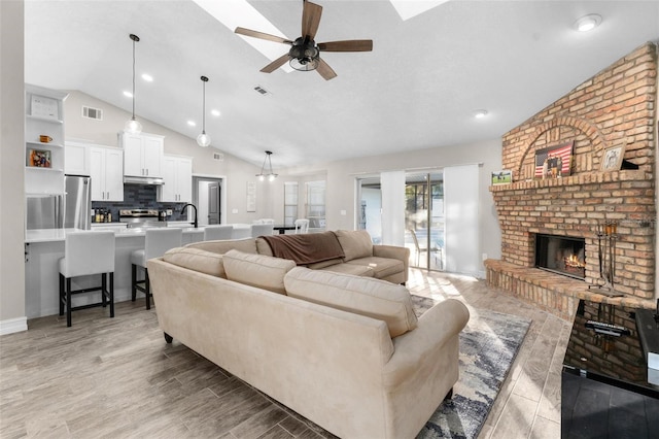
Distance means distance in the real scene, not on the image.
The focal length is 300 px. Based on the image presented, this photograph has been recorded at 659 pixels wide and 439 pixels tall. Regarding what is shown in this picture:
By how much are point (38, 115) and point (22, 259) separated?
1832mm

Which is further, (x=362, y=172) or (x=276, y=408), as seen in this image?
(x=362, y=172)

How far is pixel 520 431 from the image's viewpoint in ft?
5.37

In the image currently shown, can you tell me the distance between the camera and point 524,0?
2518 mm

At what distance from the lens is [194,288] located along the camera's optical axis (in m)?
2.11

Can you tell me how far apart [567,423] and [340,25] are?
140 inches

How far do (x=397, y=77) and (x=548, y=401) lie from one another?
11.6ft

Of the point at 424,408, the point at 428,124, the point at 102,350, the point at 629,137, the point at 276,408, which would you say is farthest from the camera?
the point at 428,124

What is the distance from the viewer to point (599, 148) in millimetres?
3422

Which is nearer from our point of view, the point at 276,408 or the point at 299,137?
the point at 276,408

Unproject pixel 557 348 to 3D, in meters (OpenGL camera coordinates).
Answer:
(1.95, -1.11, -2.60)

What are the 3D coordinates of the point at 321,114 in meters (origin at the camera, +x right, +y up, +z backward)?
(-0.13, 1.80, -5.22)

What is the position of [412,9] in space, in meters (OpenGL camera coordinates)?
(0.78, 1.97, -2.86)

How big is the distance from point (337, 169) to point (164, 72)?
395cm

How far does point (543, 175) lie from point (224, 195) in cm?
699

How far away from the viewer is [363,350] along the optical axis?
1.22 meters

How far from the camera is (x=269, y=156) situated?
7.88 m

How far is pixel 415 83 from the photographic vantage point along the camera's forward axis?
3.91 m

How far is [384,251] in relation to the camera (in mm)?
4551

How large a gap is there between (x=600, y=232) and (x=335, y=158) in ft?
16.7

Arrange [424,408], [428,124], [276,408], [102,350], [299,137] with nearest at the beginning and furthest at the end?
[424,408] → [276,408] → [102,350] → [428,124] → [299,137]

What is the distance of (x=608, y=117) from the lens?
333cm

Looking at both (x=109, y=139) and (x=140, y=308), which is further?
(x=109, y=139)
